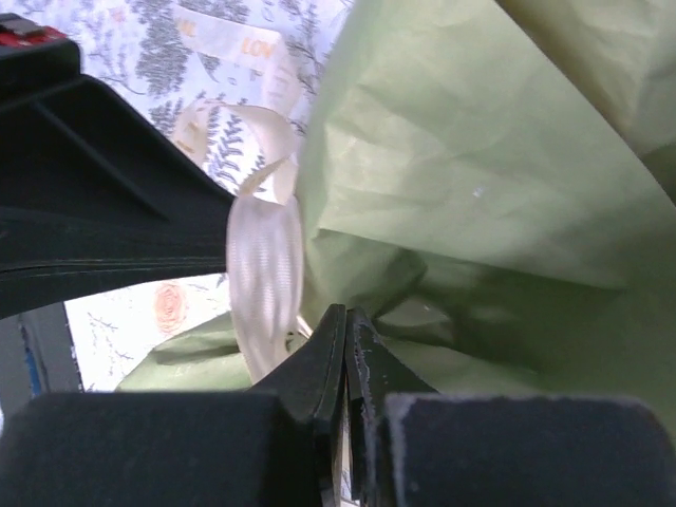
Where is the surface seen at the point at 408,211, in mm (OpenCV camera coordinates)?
(18, -11, 116)

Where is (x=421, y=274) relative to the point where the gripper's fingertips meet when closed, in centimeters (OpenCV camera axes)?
(2.6, -1.3, 0.8)

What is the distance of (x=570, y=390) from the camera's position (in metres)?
0.129

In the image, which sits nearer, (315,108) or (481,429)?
(481,429)

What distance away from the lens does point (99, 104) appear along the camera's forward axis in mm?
145

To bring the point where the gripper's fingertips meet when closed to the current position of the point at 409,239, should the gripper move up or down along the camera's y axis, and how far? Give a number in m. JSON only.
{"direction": "up", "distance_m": 0.024}

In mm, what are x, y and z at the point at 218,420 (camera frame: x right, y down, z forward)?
(-9, 12, 33)

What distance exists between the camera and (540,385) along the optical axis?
13.5 cm

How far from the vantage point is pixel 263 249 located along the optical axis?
13.9cm

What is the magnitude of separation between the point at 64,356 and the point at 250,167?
0.749ft

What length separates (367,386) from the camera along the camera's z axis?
8.1 cm

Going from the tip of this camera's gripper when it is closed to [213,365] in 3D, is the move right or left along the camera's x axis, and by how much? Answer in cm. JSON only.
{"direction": "left", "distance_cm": 5.5}

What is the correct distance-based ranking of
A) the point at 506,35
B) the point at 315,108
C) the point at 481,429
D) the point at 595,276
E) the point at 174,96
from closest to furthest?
the point at 481,429
the point at 506,35
the point at 595,276
the point at 315,108
the point at 174,96

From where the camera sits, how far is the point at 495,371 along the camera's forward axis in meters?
0.140

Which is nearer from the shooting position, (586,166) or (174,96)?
(586,166)

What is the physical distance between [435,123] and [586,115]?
0.031 meters

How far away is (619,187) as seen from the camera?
9.5cm

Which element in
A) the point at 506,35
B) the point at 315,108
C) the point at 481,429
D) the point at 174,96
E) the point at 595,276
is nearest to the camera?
the point at 481,429

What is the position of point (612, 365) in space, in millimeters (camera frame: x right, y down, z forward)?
(72, 30, 117)

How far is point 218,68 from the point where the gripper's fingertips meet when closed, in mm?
211

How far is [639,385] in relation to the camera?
110 mm

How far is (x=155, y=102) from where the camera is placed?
0.319 m

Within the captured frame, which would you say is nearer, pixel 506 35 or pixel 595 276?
pixel 506 35

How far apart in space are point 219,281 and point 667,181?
0.766 feet

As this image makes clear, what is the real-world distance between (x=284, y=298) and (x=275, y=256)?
0.043ft

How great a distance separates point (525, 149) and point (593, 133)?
0.044 feet

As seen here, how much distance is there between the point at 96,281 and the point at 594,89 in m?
0.133
